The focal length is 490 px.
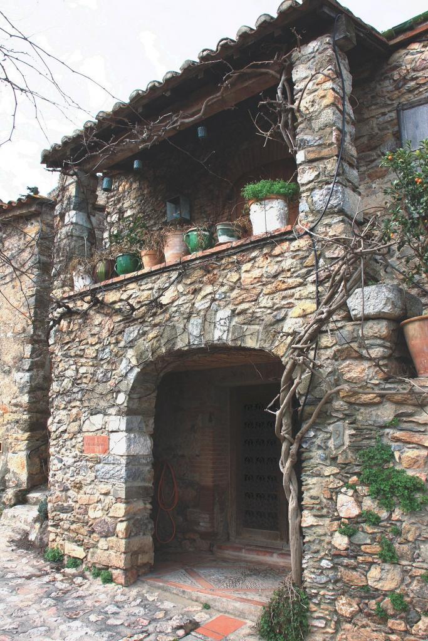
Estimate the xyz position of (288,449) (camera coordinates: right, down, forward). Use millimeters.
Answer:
(599, 1039, 3963)

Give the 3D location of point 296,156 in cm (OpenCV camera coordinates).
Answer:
(74, -149, 446)

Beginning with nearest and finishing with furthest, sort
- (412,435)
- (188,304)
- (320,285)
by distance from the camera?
(412,435) < (320,285) < (188,304)

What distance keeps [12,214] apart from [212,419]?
5.26 m

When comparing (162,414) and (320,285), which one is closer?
(320,285)

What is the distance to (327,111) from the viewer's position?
168 inches

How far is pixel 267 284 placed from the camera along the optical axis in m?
4.36

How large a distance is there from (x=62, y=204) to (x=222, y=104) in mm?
3014

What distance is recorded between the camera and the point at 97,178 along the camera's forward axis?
7180 mm

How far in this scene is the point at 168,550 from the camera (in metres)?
6.50

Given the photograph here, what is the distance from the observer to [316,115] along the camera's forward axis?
432cm

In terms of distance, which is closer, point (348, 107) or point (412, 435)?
point (412, 435)

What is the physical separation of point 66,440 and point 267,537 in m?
2.77

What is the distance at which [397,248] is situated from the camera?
4.20m

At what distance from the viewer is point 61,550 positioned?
19.0 ft

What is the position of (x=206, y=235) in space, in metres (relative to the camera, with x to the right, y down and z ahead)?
(-0.08, -0.90, 5.22)

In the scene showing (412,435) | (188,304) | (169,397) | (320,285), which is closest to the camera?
(412,435)

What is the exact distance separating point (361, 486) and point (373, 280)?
1620mm

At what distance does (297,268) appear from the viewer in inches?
165

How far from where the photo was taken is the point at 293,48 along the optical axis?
4.64 metres

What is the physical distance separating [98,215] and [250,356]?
176 inches

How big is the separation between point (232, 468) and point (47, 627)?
3.00m

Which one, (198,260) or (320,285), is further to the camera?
(198,260)
